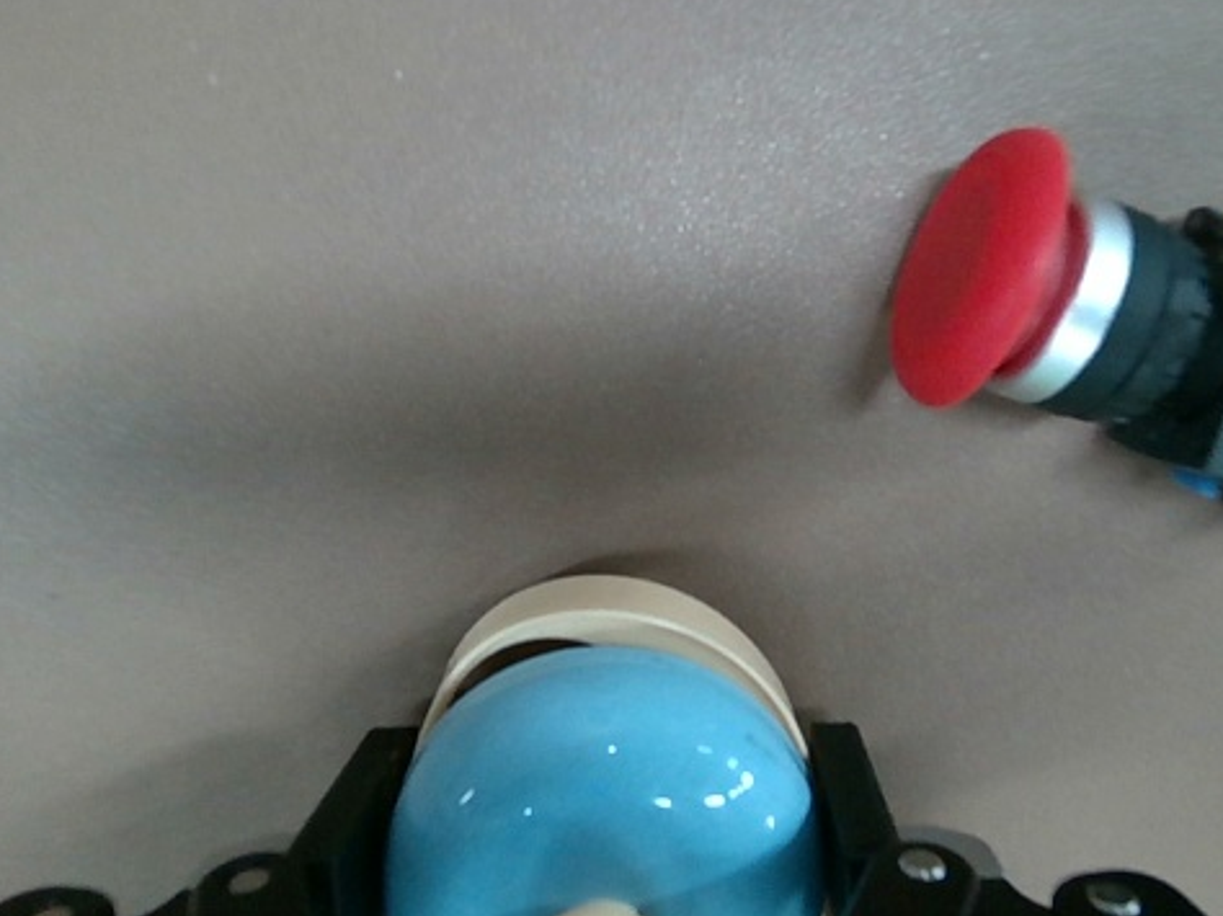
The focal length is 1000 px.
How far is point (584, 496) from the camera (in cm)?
15.2
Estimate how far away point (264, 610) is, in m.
0.15
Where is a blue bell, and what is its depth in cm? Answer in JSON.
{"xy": [607, 839], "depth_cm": 11.6}
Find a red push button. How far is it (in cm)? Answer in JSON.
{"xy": [1188, 334], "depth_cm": 12.2}
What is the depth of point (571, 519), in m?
0.15
